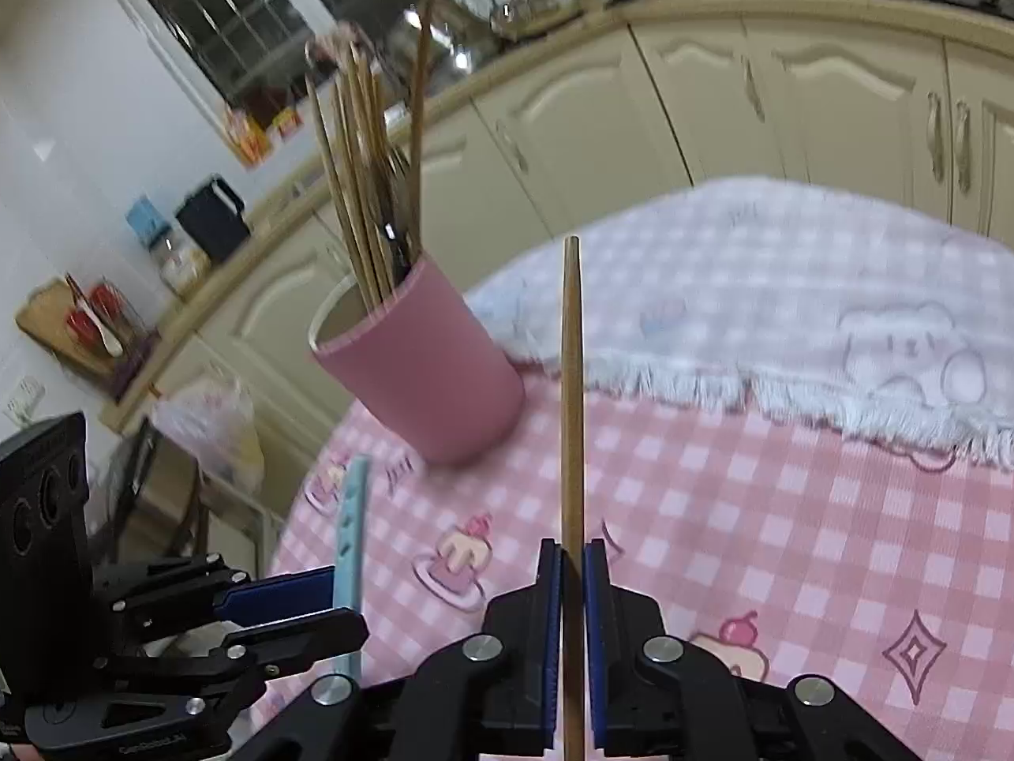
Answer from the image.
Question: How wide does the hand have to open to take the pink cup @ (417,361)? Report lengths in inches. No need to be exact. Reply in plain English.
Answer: To grasp the pink cup @ (417,361), the gripper must open about 3in.

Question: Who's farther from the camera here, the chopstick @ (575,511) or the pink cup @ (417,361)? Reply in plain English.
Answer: Looking at the chopstick @ (575,511) and the pink cup @ (417,361), the one further back is the pink cup.

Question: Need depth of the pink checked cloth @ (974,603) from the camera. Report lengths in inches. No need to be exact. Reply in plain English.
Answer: The pink checked cloth @ (974,603) sits 5in from the camera.

